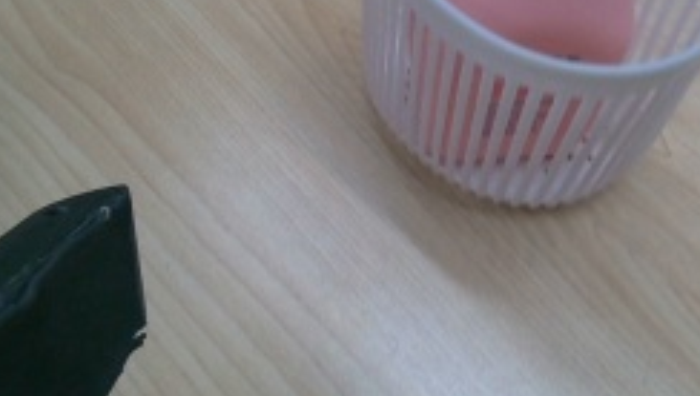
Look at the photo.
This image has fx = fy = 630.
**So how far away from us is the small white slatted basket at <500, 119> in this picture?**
about 0.188 meters

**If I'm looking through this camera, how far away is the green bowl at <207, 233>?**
can't see any green bowl

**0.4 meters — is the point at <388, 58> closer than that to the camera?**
yes

